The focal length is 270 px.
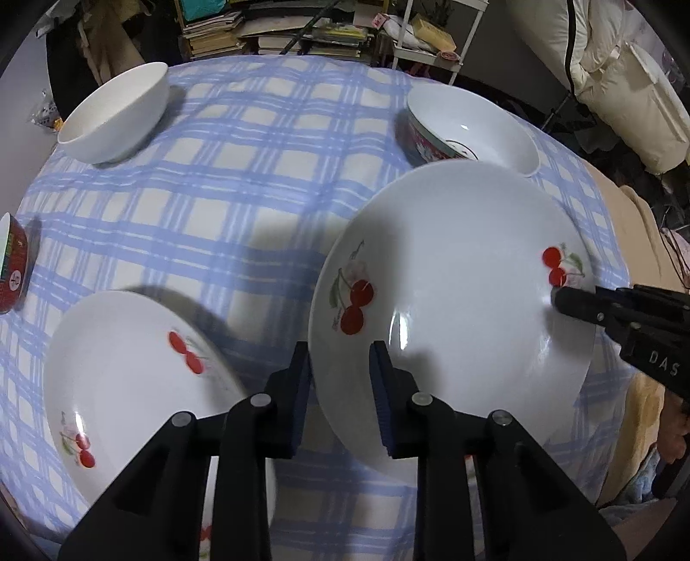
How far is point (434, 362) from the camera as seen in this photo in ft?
0.467

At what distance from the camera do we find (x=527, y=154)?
16.2 cm

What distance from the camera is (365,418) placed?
123 millimetres

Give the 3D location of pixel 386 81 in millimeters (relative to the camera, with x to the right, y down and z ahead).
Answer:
(49, -222, 231)

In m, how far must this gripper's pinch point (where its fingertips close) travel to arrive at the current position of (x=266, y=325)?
0.046

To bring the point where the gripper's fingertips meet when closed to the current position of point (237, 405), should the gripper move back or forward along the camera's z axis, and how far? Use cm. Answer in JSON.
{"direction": "back", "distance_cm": 5.8}

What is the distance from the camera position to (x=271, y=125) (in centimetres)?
19.5

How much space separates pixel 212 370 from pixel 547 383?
0.685ft

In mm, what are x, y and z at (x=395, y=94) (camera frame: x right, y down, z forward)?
(56, -192, 221)

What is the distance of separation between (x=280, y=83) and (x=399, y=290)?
24.2 cm

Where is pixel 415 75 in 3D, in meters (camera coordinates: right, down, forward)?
(0.282, -0.789, 0.769)

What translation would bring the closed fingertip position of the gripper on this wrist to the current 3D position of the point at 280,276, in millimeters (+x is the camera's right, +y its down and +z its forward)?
(-36, -38, 26)

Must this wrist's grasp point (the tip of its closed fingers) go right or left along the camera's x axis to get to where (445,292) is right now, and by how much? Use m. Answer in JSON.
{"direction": "right", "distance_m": 0.061}

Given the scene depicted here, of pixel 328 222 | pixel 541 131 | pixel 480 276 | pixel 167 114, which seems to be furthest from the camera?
pixel 541 131

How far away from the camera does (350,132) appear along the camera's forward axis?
0.197 meters

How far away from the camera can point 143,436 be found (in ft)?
0.376

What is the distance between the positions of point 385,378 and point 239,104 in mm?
255

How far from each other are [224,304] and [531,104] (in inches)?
59.86

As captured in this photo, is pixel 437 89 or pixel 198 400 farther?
pixel 437 89

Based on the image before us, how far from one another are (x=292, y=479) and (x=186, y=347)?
9.8cm

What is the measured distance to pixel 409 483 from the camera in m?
0.106

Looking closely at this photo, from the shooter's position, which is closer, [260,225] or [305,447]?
[305,447]

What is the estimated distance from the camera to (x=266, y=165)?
0.591ft

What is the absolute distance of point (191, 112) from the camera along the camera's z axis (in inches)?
7.72

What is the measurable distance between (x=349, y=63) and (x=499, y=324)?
327 millimetres

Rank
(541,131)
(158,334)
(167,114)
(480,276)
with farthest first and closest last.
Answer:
(541,131) → (167,114) → (480,276) → (158,334)

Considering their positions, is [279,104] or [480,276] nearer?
[480,276]
